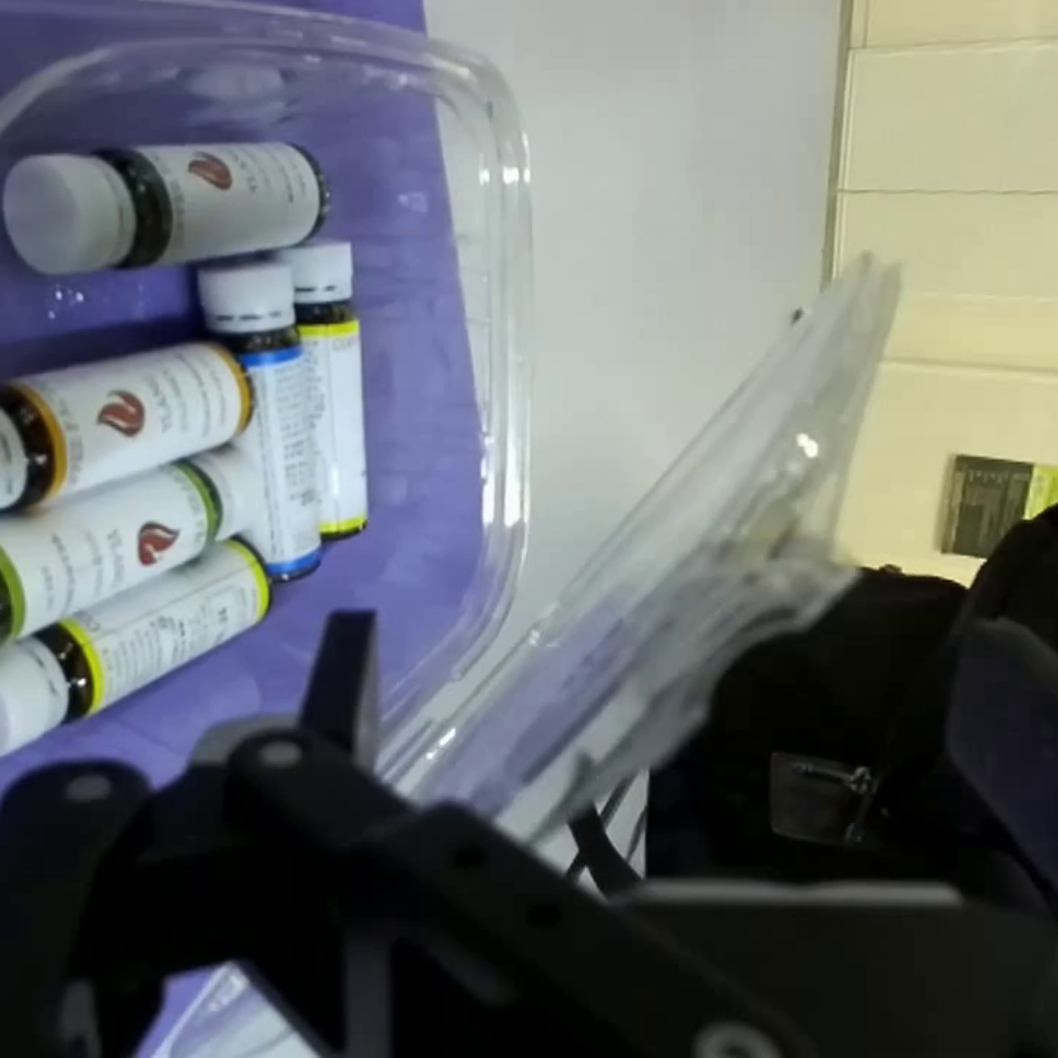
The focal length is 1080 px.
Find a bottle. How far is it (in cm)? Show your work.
Position in the image: (131, 207)
Edge pixels: (161, 146), (171, 262)
Span in the image = sqrt((171 - 161)^2 + (262 - 146)^2) = 116 px
Physical span ≈ 2.3 cm
Distance from the camera = focal length * physical span / span in the image = 1080 * 2.3 / 116 = 21.4 cm
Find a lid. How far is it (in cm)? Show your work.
Position in the image: (65, 193)
Edge pixels: (5, 219), (133, 205)
Span in the image = sqrt((133 - 5)^2 + (219 - 205)^2) = 129 px
Physical span ≈ 2.4 cm
Distance from the camera = focal length * physical span / span in the image = 1080 * 2.4 / 129 = 20.1 cm
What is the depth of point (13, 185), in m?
0.202
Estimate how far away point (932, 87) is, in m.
3.785
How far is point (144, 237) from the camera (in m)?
0.213
